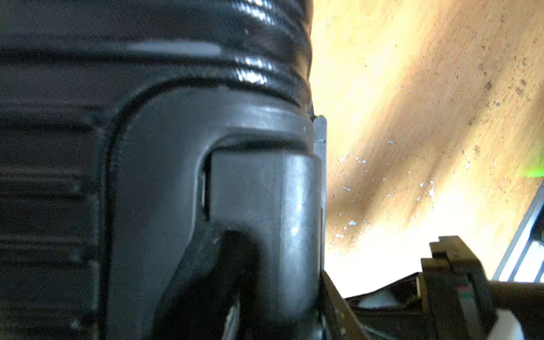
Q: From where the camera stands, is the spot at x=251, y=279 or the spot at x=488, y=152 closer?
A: the spot at x=251, y=279
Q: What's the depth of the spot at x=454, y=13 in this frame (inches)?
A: 11.4 inches
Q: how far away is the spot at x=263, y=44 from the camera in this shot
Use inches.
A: 2.4 inches
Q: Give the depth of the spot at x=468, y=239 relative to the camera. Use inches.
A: 10.5 inches
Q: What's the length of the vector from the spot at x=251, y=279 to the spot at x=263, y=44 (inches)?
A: 3.0 inches
